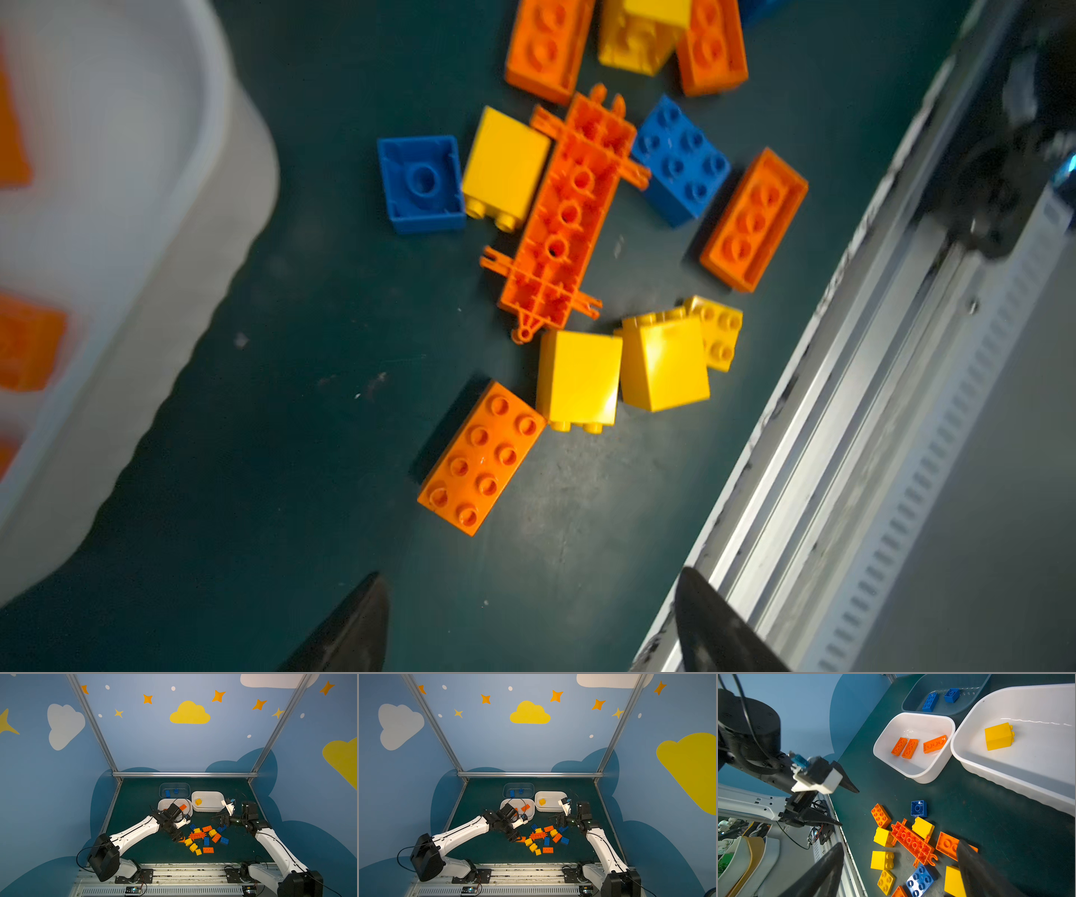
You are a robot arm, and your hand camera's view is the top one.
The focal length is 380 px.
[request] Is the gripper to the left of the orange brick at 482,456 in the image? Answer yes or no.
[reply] no
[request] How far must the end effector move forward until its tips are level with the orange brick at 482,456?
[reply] about 8.0 cm
